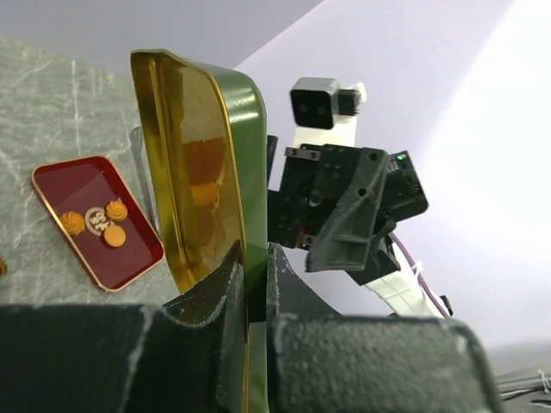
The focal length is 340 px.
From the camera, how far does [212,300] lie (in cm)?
8.2

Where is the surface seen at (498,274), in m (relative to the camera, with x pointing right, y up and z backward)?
(0.502, -0.148, -0.746)

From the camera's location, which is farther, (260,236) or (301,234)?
(301,234)

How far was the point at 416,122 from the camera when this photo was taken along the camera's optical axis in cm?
79.7

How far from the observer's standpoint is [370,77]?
836 millimetres

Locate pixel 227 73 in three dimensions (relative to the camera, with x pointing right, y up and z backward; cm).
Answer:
(-1.4, 4.2, -10.4)

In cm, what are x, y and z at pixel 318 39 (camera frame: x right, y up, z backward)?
(11.6, 44.9, -88.6)

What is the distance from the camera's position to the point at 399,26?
2.624 ft

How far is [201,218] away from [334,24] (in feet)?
2.792

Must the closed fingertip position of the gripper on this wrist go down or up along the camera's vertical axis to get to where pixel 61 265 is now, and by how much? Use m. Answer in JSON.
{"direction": "down", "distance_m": 0.071}

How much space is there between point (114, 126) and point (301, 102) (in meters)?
0.577

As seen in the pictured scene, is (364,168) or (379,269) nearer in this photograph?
(364,168)

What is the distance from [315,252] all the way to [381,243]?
205mm

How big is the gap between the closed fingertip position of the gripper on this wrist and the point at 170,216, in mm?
108

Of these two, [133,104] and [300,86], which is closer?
[300,86]

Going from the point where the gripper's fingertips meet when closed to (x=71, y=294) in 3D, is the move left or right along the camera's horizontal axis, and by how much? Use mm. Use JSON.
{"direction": "left", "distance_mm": 306}

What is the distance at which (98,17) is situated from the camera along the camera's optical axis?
25.77 inches

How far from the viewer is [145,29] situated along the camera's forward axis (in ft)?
2.393

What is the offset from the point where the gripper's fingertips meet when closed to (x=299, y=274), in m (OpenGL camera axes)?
(0.075, -0.164, -0.790)

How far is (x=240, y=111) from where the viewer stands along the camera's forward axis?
0.097 meters

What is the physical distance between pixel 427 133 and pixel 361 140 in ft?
0.507

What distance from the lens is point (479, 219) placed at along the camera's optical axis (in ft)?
2.482

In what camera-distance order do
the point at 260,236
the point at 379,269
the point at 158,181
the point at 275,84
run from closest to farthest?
the point at 260,236, the point at 158,181, the point at 379,269, the point at 275,84

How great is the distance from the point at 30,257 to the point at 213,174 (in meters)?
0.473

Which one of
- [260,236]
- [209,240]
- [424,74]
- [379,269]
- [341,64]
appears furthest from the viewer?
[341,64]

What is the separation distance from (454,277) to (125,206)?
2.444 feet

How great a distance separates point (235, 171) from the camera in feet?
0.329
